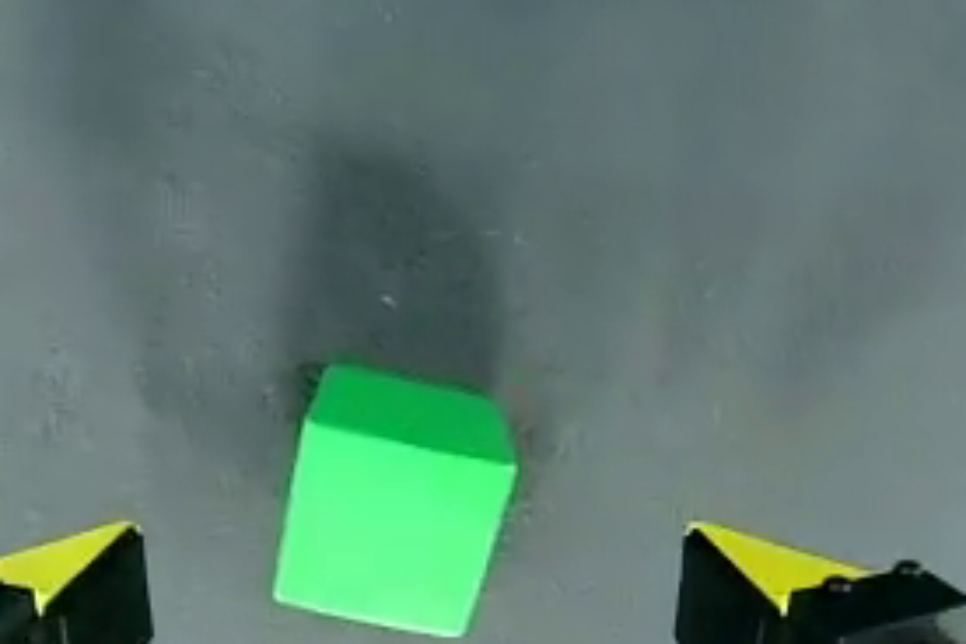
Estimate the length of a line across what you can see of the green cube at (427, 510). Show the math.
Actual span ≈ 2.8 cm
Edge pixels: (291, 479), (503, 528)
Apparent span = √((503 - 291)² + (528 - 479)²) = 218 px
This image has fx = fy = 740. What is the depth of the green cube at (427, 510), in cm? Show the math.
Depth = focal length · actual span / apparent span = 740 · 2.8 / 218 = 9.5 cm
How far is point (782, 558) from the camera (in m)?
0.09
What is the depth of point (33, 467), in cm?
12.1
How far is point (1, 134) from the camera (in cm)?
11.1
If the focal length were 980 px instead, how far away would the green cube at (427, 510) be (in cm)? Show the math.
Depth = focal length · actual span / apparent span = 980 · 2.8 / 218 = 12.6 cm
